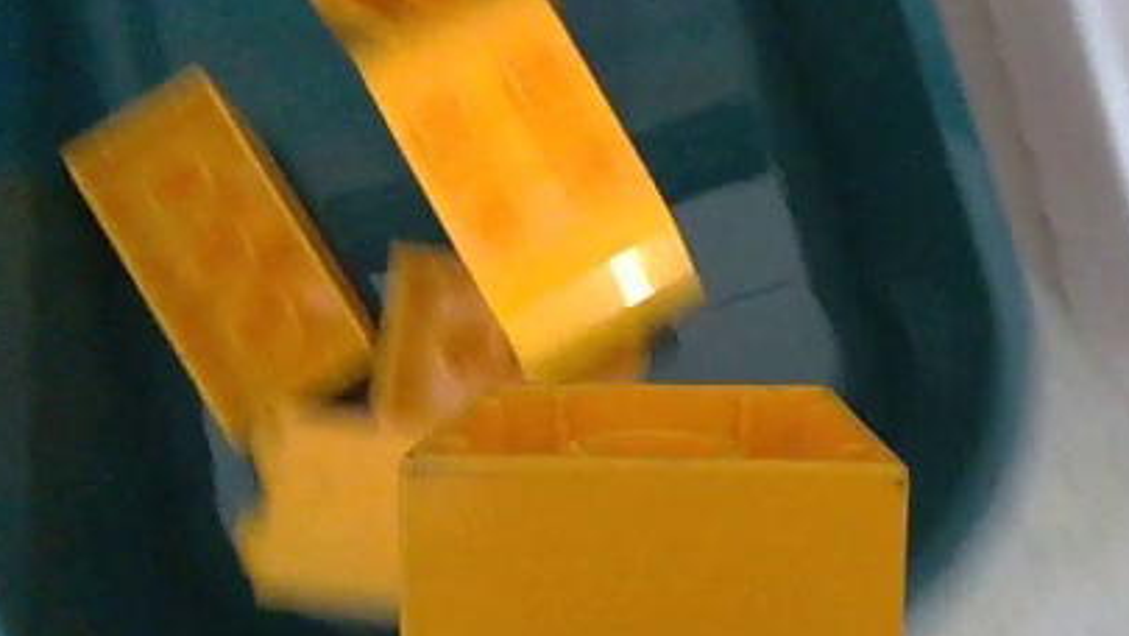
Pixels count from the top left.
**Question:** A tight bounding box around the yellow brick @ [650, 573] must grow to also include the yellow lego @ [249, 294]. Which side edge has to be pushed outward, the right or left one?
**Answer:** left

**Question:** Approaching the yellow lego @ [249, 294] to sweep it over to the yellow brick @ [650, 573]: come at it from the right or left, in camera terms?
**Answer:** left

**Question:** If the camera fired its flash, would the yellow brick @ [650, 573] catch more of that light than the yellow lego @ [249, 294]?
**Answer:** yes

**Question:** If they were exactly equal in size, which would fill less of the frame: the yellow lego @ [249, 294] or the yellow brick @ [650, 573]?
**Answer:** the yellow lego

